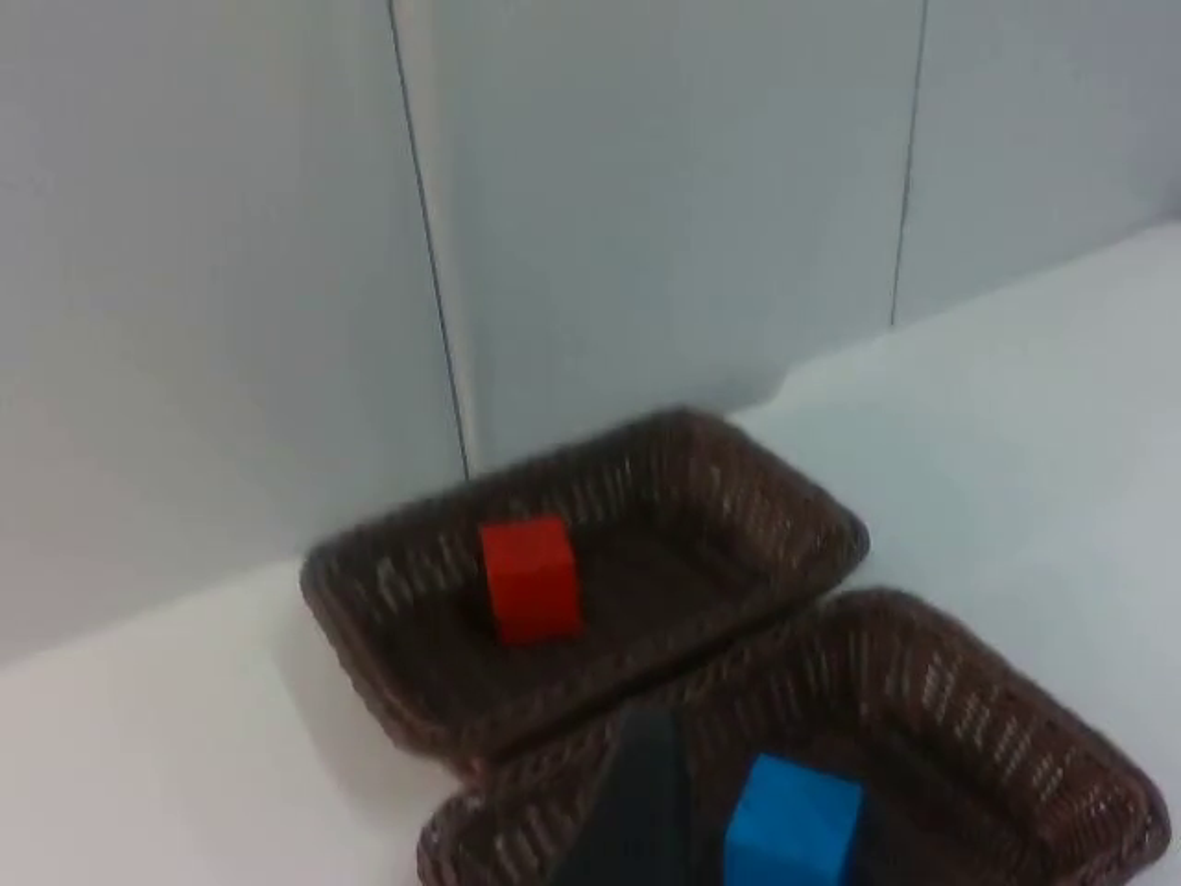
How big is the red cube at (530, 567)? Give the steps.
Actual size ≈ 6.9 cm
Edges: (523, 521), (541, 640)
Size in pixels = sqrt((541 - 523)^2 + (640 - 521)^2) = 120 px
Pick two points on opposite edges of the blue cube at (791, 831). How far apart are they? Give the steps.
Actual size ≈ 4.9 cm
Edges: (734, 817), (848, 846)
Size in pixels = sqrt((848 - 734)^2 + (846 - 817)^2) = 118 px
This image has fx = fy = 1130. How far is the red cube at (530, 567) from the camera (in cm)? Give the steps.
Distance = focal length * actual size / size in pixels = 1130 * 6.9 / 120 = 65.0 cm
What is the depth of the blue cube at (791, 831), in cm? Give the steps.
Distance = focal length * actual size / size in pixels = 1130 * 4.9 / 118 = 46.9 cm
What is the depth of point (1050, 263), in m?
1.034
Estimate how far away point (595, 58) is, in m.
0.692
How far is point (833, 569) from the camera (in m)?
0.620
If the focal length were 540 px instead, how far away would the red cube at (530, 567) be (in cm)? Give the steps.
Distance = focal length * actual size / size in pixels = 540 * 6.9 / 120 = 31.1 cm
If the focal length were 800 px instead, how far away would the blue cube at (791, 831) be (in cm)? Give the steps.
Distance = focal length * actual size / size in pixels = 800 * 4.9 / 118 = 33.2 cm
